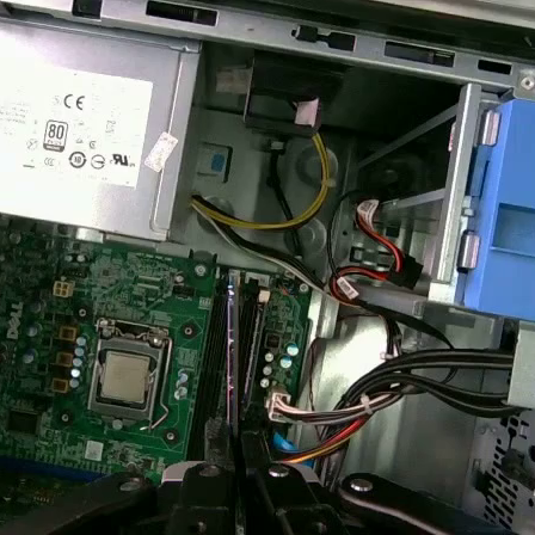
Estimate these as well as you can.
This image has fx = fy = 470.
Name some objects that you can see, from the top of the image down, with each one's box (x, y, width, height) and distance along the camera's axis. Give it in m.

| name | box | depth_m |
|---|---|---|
| yellow cable | [191, 134, 139, 96] | 0.294 |
| silver CPU | [87, 337, 79, 85] | 0.324 |
| black cable bundle | [337, 349, 182, 69] | 0.270 |

